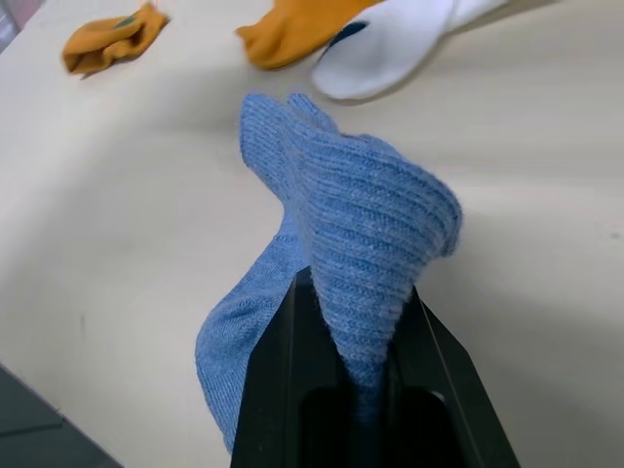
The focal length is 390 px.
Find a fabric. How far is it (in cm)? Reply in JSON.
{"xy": [104, 41], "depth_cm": 40.1}
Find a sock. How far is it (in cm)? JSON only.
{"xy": [297, 26], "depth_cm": 28.1}
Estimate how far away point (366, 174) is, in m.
0.06
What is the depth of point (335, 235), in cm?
6.2
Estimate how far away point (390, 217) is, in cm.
6.0
